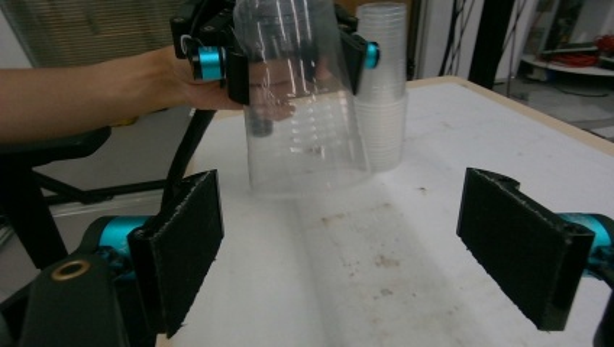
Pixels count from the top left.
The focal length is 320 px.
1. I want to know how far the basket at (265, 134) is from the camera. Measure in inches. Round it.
Basket not found
2. Depth to the spot at (582, 135), please. Measure in inches. Round it.
18
